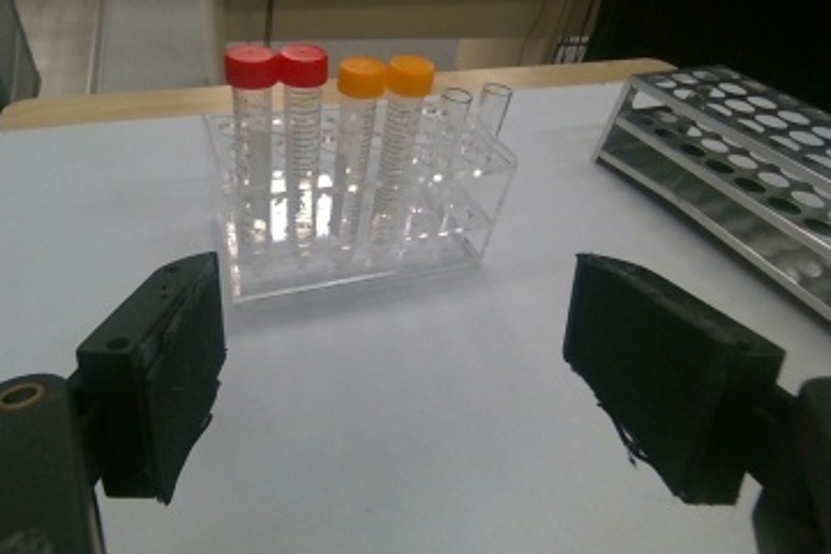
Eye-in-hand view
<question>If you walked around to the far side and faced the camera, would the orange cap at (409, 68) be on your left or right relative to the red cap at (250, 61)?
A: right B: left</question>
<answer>B</answer>
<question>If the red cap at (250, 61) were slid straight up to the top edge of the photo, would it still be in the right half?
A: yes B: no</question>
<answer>B</answer>
